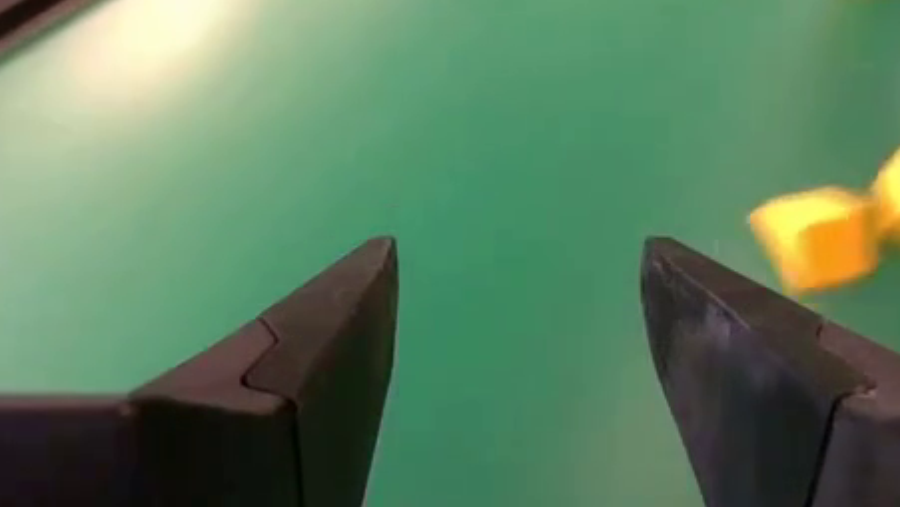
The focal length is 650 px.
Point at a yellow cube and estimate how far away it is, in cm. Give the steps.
Position in the image: (811, 224)
Endpoints: (805, 191), (826, 287)
Apparent size = sqrt((826 - 805)^2 + (287 - 191)^2) = 98 px
Physical size ≈ 3.9 cm
Distance = focal length * physical size / apparent size = 650 * 3.9 / 98 = 25.9 cm
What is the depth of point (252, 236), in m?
0.283
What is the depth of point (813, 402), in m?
0.062
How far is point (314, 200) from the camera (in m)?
0.291
